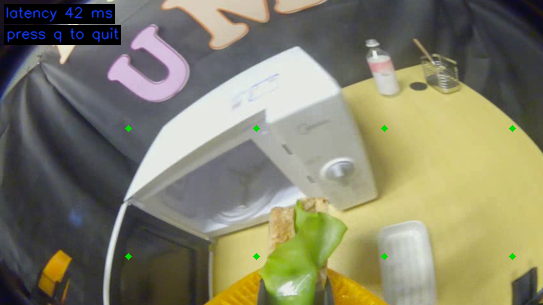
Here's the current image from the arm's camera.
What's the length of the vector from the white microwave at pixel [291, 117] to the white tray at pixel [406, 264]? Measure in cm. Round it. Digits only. 27
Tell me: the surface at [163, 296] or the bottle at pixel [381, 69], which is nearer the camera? surface at [163, 296]
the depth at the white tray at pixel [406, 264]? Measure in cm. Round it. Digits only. 20
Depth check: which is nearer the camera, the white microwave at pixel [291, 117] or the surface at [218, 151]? white microwave at pixel [291, 117]
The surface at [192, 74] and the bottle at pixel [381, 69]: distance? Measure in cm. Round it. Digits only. 54
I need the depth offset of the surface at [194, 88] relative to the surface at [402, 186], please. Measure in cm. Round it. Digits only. 32
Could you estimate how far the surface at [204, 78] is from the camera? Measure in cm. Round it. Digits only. 60
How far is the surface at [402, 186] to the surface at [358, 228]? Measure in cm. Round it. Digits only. 12
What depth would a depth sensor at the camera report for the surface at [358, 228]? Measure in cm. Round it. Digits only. 30
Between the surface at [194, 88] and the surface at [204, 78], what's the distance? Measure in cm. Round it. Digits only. 6
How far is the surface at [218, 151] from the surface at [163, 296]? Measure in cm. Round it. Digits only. 34
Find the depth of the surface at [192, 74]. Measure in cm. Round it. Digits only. 59
